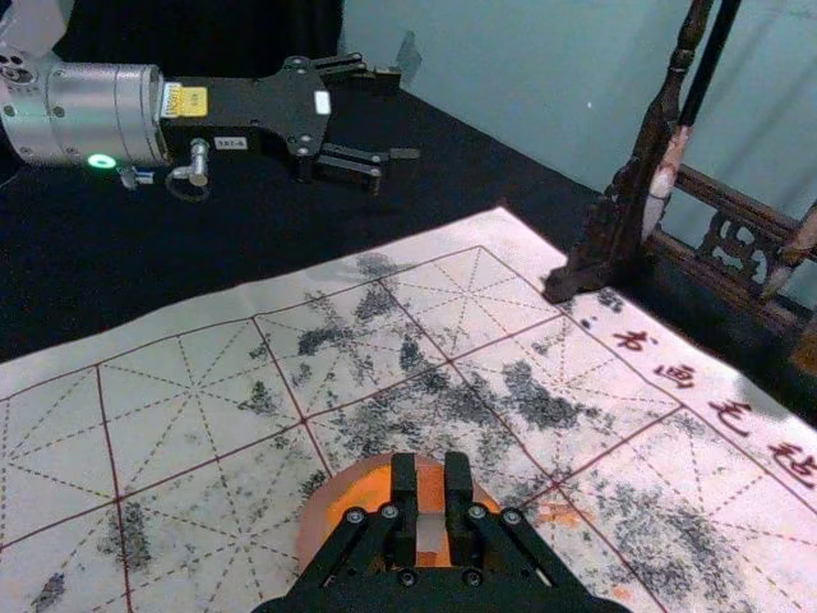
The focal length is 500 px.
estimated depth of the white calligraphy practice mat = 26 cm
